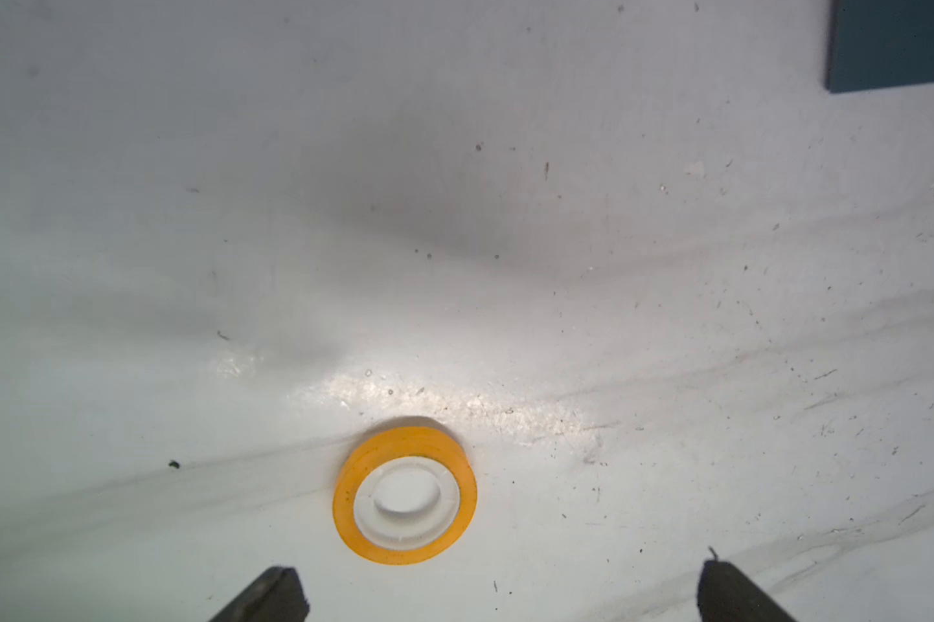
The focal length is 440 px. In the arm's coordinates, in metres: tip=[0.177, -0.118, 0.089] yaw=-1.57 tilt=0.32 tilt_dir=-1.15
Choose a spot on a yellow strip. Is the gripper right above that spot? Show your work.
Yellow strip: at (407, 441)
Spot straight below the gripper: (423, 405)
Error right in the image ≈ -0.008 m
Error up in the image ≈ -0.010 m
Image right, in the arm's axes = (cos(yaw), sin(yaw)) = (cos(-1.57), sin(-1.57)) = (0.001, -1.000)
Image up, in the arm's axes = (-sin(yaw), cos(yaw)) = (1.000, 0.001)
Move = error right · image right + error up · image up = -0.008 · (0.001, -1.000) + (-0.010) · (1.000, 0.001) = (-0.010, 0.008) m
Goal = tip + move = (0.177, -0.118) + (-0.010, 0.008) = (0.167, -0.110) m
Length of the move = √((-0.010)² + 0.008²) = 0.013 m
Lined up (within 0.02 m)? 0.013 < 0.02, so yes
